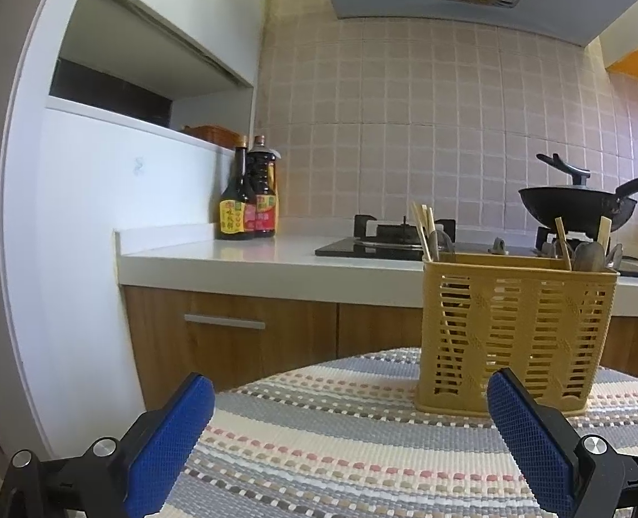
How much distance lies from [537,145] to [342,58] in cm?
68.2

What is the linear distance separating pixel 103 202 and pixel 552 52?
4.369 feet

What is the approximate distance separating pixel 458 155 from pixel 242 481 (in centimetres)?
99.3

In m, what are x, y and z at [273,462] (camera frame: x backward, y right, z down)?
(-0.234, -0.039, 0.159)

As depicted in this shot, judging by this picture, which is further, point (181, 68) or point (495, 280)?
point (181, 68)

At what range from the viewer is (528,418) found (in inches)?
2.90

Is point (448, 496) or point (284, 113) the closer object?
point (448, 496)

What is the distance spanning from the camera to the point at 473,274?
0.847 ft

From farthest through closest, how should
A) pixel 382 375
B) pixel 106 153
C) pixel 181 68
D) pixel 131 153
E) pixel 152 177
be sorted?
pixel 181 68 → pixel 152 177 → pixel 131 153 → pixel 106 153 → pixel 382 375

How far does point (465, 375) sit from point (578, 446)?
9.34 inches

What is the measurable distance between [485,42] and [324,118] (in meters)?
0.607

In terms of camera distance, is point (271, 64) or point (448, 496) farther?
point (271, 64)

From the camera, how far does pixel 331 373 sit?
0.382 m

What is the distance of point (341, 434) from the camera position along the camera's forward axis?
268 millimetres

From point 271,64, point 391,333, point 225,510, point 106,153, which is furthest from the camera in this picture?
point 271,64

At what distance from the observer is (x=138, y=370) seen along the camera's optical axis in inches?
22.82

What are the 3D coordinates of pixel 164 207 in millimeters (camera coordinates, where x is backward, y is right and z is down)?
(-679, -332, -113)

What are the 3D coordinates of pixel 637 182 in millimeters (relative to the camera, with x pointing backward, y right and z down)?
(-403, 565, -153)

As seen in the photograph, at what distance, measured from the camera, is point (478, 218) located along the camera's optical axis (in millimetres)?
948

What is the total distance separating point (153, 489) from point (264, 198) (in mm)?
886

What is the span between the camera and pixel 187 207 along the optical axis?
763 mm

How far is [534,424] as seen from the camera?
0.230ft

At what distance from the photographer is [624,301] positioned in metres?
0.351
